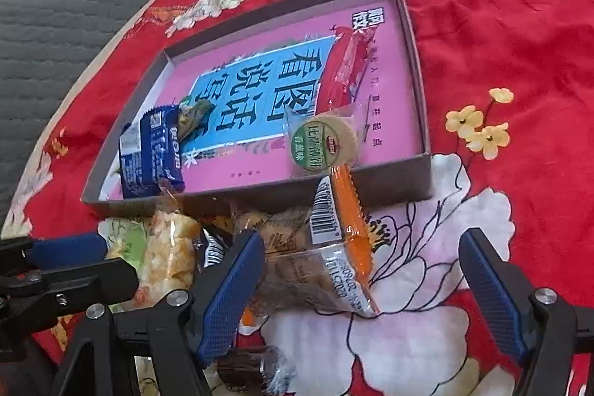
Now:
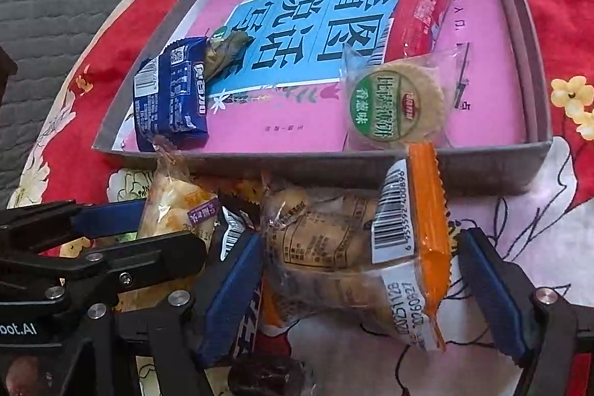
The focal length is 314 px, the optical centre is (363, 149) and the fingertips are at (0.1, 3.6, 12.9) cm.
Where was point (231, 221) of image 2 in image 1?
[210, 239]
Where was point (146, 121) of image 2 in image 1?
[131, 174]
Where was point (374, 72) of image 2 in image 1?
[306, 123]
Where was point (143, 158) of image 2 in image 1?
[128, 204]
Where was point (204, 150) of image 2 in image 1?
[183, 193]
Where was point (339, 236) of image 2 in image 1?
[289, 231]
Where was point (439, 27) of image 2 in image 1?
[357, 85]
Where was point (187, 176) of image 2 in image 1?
[182, 212]
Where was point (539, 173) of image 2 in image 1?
[436, 180]
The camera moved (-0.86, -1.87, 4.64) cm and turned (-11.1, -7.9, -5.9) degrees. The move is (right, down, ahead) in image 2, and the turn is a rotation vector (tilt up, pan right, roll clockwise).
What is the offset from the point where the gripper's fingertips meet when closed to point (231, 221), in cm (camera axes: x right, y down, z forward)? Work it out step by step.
Match in image 1: (210, 239)
Lens distortion: too large to triangulate
Depth ≈ 11.6 cm
Right of the camera ≈ -5.3 cm
Down from the camera ≈ 2.9 cm
Offset = (right, down, depth) - fingertips = (-5.3, 2.9, 11.6) - (0.1, 3.6, 12.9) = (-5.4, -0.7, -1.3) cm
If I closed now, would that point be between the fingertips? no
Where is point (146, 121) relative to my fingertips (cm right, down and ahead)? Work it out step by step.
Match in image 1: (131, 174)
Lens distortion: too large to triangulate
Depth ≈ 17.2 cm
Right of the camera ≈ -14.5 cm
Down from the camera ≈ -1.9 cm
Offset = (right, down, depth) - fingertips = (-14.5, -1.9, 17.2) - (0.1, 3.6, 12.9) = (-14.6, -5.5, 4.3) cm
If I closed now, would that point be between the fingertips? no
